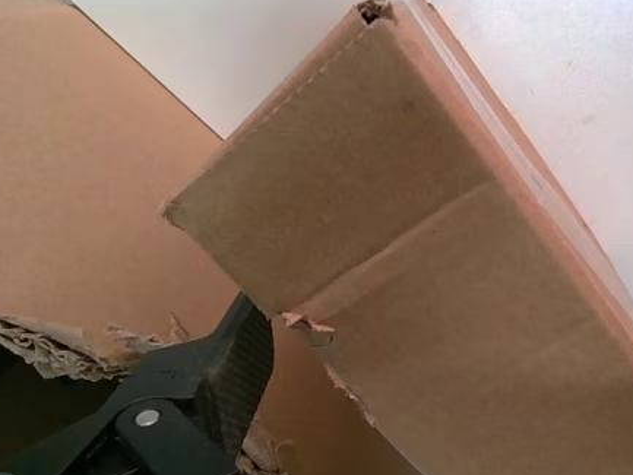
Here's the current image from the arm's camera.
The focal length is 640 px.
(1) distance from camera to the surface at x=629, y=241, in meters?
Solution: 0.381 m.
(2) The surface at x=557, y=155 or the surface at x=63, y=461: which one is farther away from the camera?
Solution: The surface at x=557, y=155.
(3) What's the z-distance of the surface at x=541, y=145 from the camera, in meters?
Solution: 0.366 m.
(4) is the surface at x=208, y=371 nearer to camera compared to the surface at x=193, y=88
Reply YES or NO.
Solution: YES.
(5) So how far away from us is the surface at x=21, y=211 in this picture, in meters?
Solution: 0.226 m.
